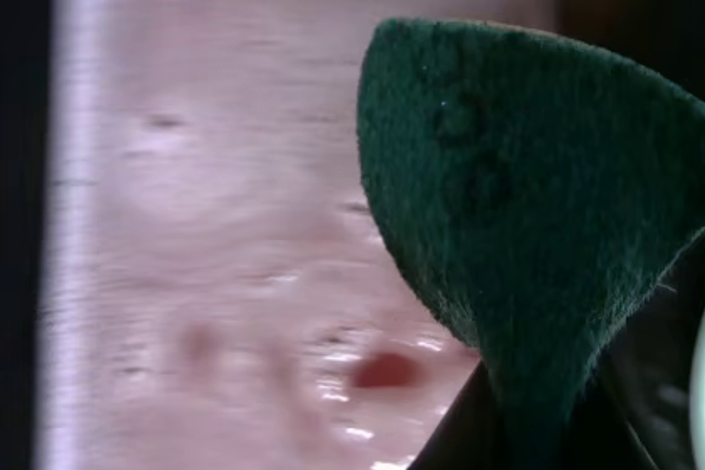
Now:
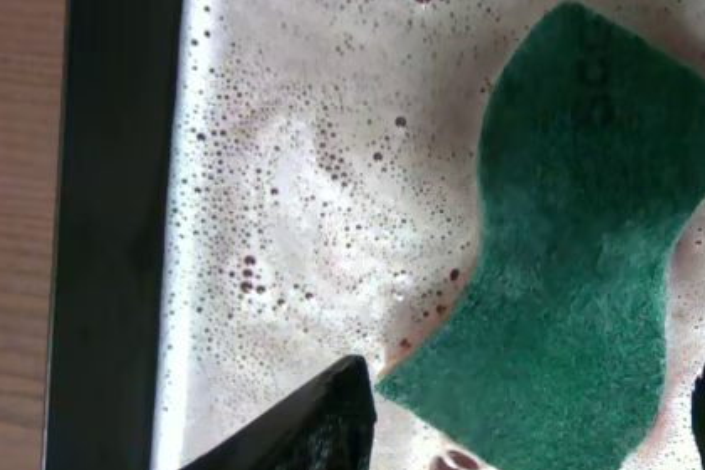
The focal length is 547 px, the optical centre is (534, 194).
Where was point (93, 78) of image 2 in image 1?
out of view
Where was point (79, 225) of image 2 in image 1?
out of view
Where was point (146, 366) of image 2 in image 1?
[32, 450]
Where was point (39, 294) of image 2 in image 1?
out of view
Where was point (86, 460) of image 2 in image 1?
out of view
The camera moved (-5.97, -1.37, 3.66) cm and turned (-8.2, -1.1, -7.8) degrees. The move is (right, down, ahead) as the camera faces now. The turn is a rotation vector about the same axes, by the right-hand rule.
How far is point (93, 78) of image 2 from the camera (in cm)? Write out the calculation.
Match in image 1: out of view, so can't triangulate
Depth ≈ 12.7 cm
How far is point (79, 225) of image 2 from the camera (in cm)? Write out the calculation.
Match in image 1: out of view, so can't triangulate
Depth ≈ 12.8 cm
